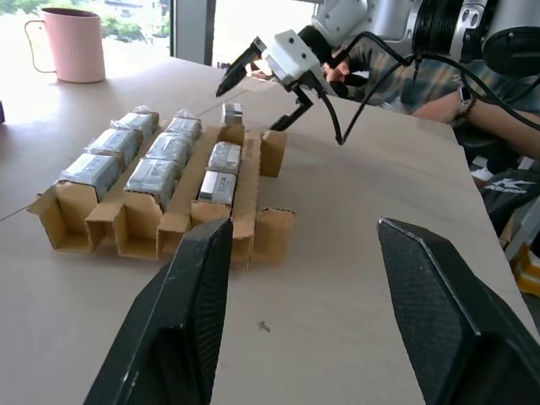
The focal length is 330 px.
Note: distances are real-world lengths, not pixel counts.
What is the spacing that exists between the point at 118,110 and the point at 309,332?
1.260ft

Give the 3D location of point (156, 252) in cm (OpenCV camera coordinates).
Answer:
(-8.2, 3.4, 23.2)

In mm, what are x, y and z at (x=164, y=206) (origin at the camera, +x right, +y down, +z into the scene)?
(-76, 2, 232)

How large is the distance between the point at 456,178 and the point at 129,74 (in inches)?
21.40

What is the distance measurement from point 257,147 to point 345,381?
0.707 ft

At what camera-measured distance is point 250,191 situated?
0.259 meters

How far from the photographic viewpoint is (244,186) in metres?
0.265

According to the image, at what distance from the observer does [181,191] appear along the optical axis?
0.820 ft

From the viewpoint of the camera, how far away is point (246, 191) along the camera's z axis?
0.259 metres

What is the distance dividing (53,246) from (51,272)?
2.2 centimetres

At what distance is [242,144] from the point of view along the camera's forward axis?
34.2cm

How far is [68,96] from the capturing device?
448 millimetres

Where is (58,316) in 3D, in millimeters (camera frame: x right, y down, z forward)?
(-121, 64, 184)

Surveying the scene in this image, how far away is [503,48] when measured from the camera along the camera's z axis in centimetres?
30.0

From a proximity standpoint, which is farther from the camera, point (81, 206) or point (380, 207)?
point (380, 207)

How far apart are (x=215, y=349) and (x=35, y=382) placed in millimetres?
138

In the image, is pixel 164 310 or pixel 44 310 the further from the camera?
pixel 44 310

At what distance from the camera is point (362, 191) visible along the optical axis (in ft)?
1.197

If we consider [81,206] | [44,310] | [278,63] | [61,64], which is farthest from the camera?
[61,64]

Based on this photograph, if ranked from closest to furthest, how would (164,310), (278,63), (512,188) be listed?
(164,310), (278,63), (512,188)

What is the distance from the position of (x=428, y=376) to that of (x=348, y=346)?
0.140 metres

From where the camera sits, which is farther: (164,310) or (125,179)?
(125,179)

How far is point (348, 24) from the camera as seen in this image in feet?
1.167
